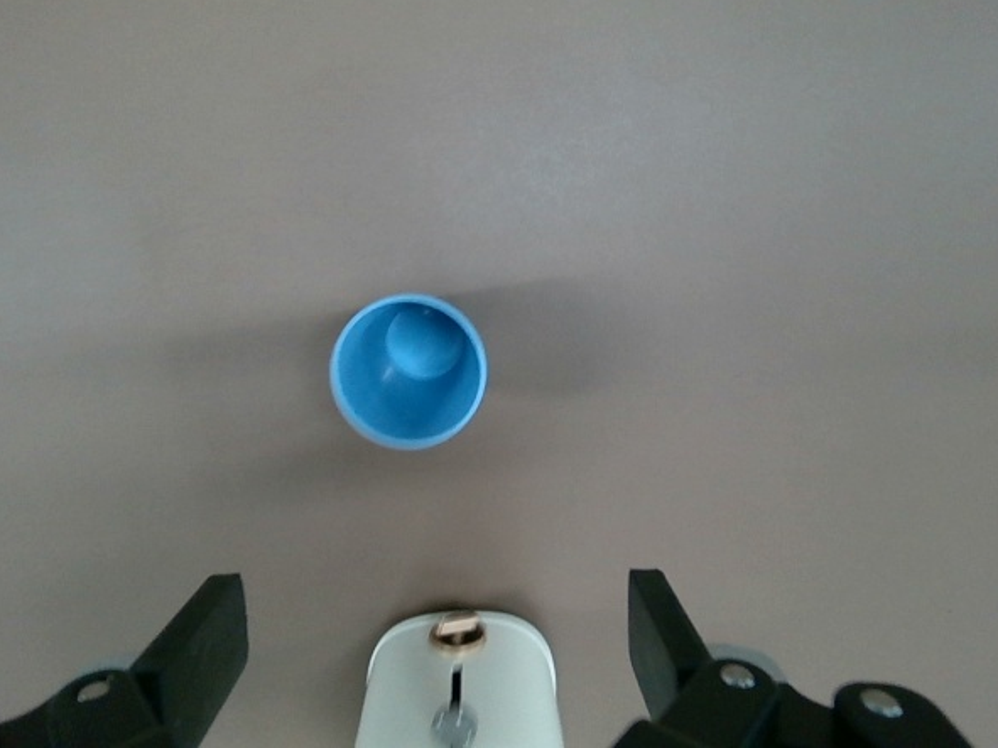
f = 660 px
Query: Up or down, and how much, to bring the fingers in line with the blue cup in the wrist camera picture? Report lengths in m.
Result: up: 0.015
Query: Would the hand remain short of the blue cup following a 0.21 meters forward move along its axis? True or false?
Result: true
